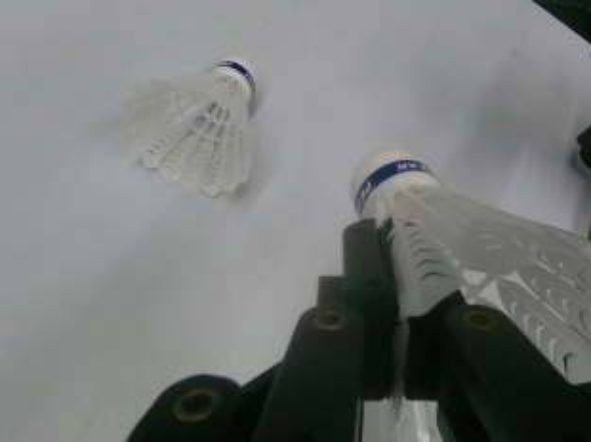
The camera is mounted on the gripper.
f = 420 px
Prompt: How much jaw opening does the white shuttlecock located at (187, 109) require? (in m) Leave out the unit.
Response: 0.058

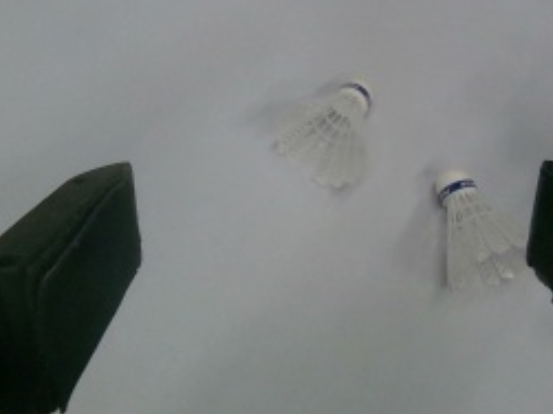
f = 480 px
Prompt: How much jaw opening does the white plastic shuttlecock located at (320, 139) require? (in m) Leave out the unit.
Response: 0.061

